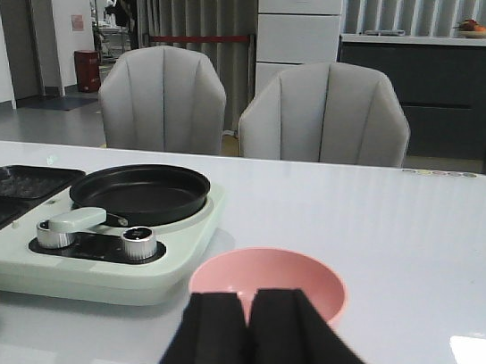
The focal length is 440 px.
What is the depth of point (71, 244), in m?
0.424
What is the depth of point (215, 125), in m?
1.716
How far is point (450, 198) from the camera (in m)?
0.733
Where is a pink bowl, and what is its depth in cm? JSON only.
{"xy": [242, 271], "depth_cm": 42.3}
